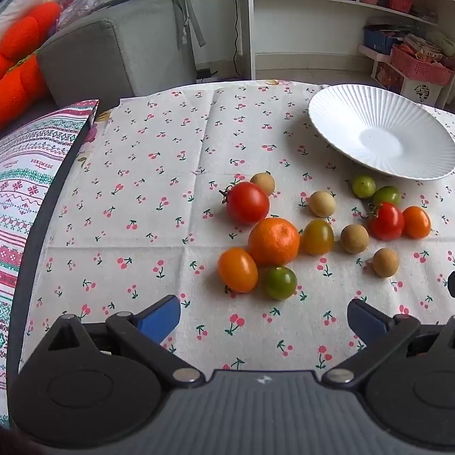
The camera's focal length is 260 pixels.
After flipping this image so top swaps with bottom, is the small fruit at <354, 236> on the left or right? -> Right.
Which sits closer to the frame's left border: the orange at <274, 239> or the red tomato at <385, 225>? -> The orange.
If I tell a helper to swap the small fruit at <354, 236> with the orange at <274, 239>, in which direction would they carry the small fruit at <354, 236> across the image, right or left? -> Left.
